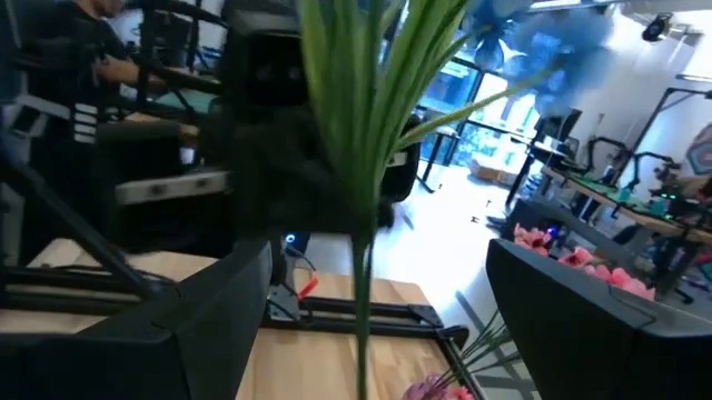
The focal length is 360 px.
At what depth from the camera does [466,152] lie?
4.588 metres

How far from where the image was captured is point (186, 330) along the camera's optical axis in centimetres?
6.1

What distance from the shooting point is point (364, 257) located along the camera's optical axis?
0.503 feet

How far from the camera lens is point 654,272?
2604 mm

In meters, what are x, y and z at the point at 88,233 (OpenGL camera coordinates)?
(-0.375, -0.045, -0.501)

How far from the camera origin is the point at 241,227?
0.603 feet

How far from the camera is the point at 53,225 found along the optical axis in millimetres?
491

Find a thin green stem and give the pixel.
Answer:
(362,300)

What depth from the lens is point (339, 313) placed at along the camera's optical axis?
2.346 feet

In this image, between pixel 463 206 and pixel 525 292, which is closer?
pixel 525 292

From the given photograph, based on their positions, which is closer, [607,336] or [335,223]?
[607,336]

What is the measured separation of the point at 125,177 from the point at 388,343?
63.9cm

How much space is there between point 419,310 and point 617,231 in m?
2.927

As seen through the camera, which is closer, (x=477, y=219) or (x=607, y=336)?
(x=607, y=336)

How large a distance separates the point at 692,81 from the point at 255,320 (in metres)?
4.931

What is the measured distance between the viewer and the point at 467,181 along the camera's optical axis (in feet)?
14.506

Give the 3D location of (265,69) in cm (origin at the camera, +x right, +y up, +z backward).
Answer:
(-5.1, 7.1, -19.6)

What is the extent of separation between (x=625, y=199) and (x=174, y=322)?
10.811 feet
